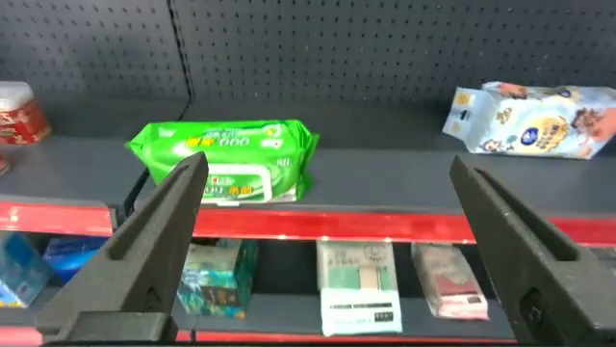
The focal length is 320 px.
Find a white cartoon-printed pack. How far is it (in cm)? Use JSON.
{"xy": [534, 121], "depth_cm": 47.2}
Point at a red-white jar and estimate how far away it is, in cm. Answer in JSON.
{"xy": [14, 114], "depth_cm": 47.8}
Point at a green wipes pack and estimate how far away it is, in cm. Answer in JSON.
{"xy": [223, 158], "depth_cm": 36.4}
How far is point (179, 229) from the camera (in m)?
0.102
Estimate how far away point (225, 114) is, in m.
0.615
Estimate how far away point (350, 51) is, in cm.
60.2
